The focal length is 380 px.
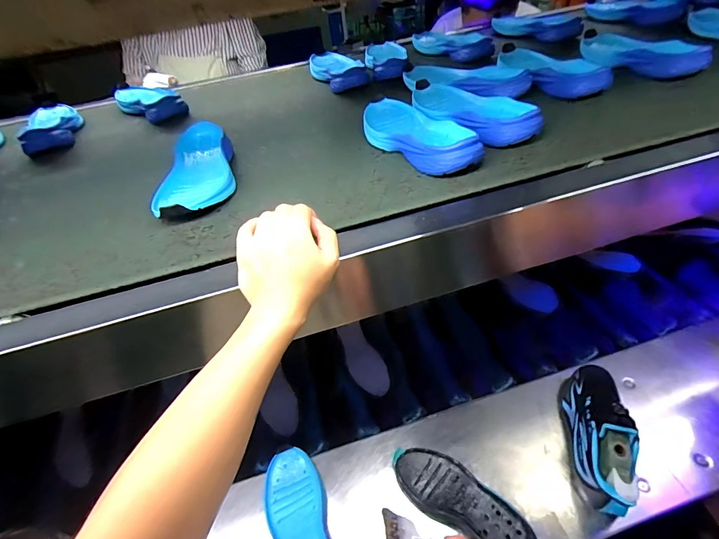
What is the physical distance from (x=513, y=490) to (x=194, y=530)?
19.93 inches

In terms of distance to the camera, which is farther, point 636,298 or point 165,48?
point 165,48

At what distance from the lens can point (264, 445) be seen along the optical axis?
2.156ft

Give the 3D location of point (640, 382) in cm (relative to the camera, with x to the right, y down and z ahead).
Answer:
(48.3, 19.4, 65.4)

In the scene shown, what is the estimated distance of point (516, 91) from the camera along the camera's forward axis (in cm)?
59.4

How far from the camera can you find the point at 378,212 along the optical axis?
0.44 meters

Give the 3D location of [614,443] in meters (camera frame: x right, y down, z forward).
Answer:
(0.344, 0.236, 0.514)

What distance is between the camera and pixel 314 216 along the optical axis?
1.233ft

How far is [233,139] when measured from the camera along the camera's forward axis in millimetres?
626

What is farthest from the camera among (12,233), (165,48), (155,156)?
(165,48)

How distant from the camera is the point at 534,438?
0.62 meters

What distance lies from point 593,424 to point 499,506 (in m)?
0.18

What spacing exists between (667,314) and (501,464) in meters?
0.52

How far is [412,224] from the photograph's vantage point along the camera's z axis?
0.41 m

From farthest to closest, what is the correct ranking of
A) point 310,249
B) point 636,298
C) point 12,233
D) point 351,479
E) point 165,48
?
point 165,48, point 636,298, point 351,479, point 12,233, point 310,249

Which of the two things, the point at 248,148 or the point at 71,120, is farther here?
the point at 71,120

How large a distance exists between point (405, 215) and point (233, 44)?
1.06 m

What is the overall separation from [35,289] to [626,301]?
1031 millimetres

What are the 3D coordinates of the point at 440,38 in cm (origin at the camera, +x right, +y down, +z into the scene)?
(18.1, -51.4, 84.8)

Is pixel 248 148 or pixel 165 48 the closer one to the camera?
pixel 248 148

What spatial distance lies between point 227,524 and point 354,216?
1.589 ft

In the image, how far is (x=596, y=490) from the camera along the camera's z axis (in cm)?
52.0

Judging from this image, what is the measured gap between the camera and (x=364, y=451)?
62.4cm
